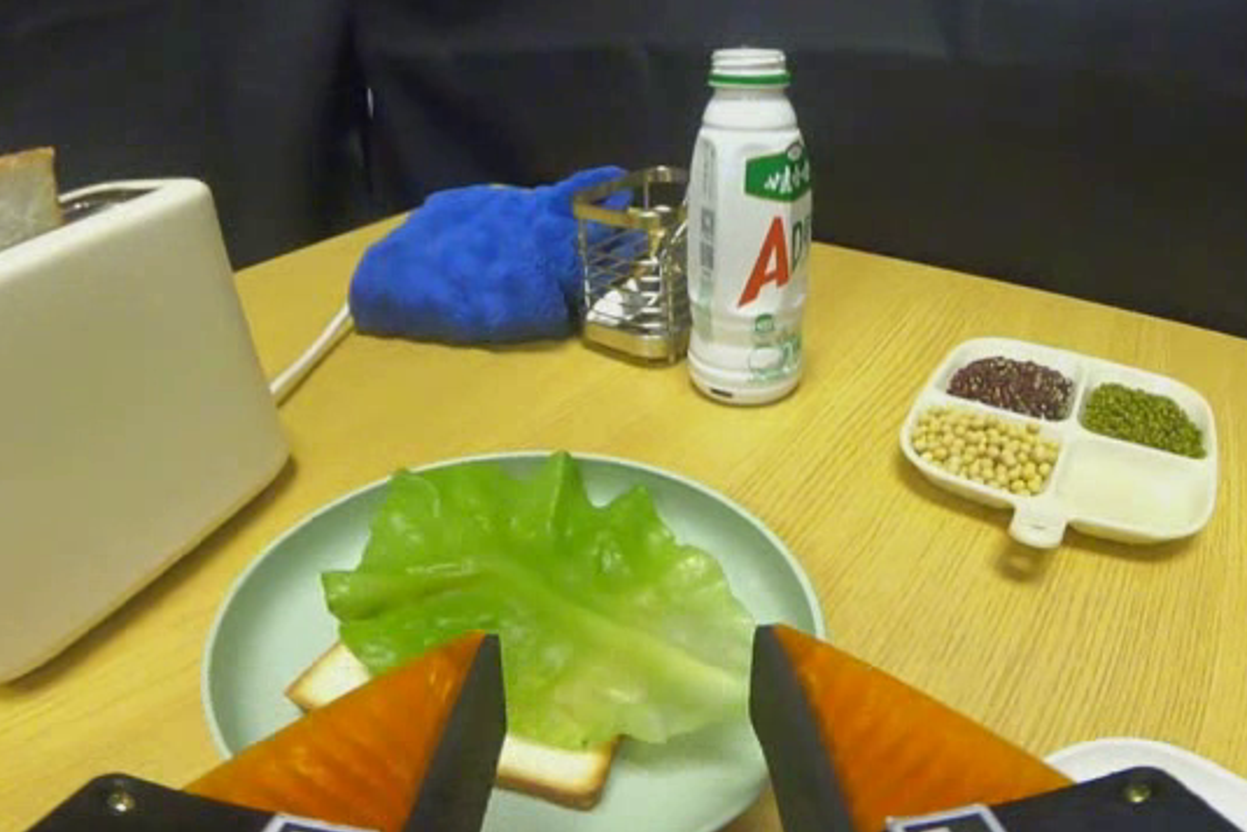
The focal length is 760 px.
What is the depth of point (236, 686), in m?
0.197
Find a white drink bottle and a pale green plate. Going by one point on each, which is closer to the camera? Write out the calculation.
White drink bottle: pixel (747, 231), depth ≈ 36.9 cm
Pale green plate: pixel (728, 791), depth ≈ 17.8 cm
Compare the depths: 17.8 < 36.9
Answer: pale green plate
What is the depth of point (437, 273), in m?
0.491
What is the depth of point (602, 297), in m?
0.477
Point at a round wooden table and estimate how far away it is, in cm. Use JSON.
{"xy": [1217, 639], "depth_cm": 21.1}
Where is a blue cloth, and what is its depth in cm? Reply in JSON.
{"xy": [483, 264], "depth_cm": 49.1}
